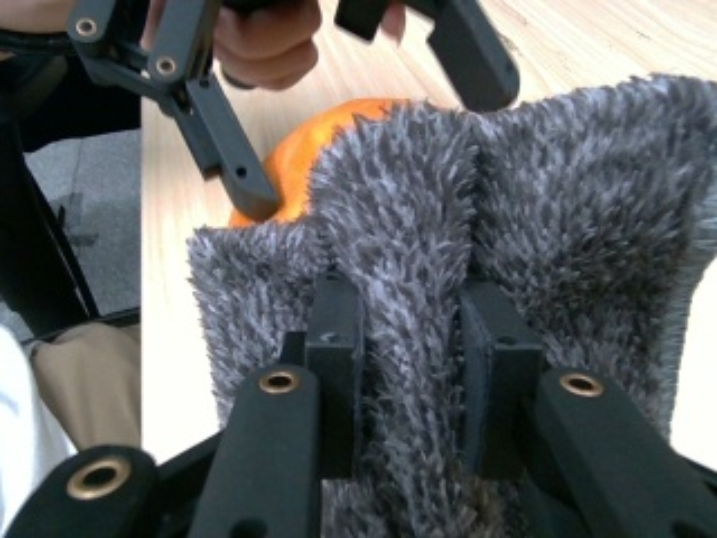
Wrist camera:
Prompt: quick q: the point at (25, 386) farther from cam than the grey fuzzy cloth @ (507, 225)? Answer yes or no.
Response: Yes.

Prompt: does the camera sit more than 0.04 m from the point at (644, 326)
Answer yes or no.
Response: Yes.

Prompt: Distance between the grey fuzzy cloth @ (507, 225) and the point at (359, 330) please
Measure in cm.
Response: My estimate is 3.5 cm.

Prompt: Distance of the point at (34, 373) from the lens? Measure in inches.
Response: The camera is 12.0 in from the point at (34, 373).

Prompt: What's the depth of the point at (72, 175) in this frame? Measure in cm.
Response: Depth: 148.4 cm.

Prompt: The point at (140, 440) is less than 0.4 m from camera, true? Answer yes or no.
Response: Yes.

